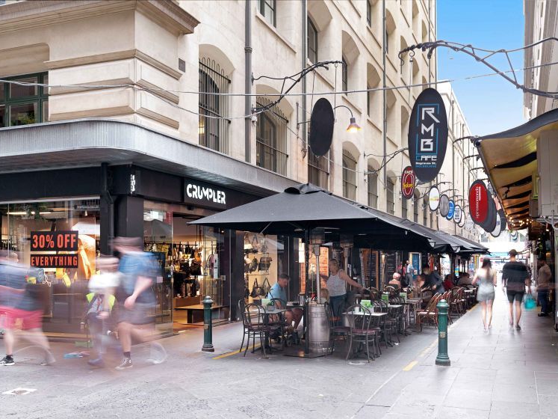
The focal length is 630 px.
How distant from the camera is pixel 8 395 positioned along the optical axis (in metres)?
7.92

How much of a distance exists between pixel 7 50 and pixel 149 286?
6717mm

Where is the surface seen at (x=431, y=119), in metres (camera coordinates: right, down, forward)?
(3.10, -1.83, 12.75)

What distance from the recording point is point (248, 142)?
55.7ft

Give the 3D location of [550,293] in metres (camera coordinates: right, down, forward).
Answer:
(8.42, 2.61, 19.53)

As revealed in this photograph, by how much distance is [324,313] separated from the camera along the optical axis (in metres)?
11.2

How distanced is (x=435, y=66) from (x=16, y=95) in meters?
42.0

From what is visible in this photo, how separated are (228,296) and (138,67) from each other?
7.09 m

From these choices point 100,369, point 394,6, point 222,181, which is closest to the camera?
point 100,369

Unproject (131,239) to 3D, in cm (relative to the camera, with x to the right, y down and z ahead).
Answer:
(-240, 49, 1011)

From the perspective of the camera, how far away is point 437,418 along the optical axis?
6848mm

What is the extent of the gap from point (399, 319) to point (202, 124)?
21.6 feet

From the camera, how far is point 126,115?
39.1 ft

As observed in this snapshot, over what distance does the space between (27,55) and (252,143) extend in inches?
246

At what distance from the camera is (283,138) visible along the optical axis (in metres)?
20.5

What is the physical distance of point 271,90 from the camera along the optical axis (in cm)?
1862

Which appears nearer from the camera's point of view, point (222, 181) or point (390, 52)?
point (222, 181)

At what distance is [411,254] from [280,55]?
76.3 feet

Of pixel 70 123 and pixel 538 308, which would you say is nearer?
pixel 70 123

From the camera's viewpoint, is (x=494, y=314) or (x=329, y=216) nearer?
(x=329, y=216)

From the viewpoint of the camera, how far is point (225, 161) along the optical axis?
47.7 feet

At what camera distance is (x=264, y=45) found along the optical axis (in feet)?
59.7

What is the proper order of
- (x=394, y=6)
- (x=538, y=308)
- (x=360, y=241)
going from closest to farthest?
(x=360, y=241)
(x=538, y=308)
(x=394, y=6)
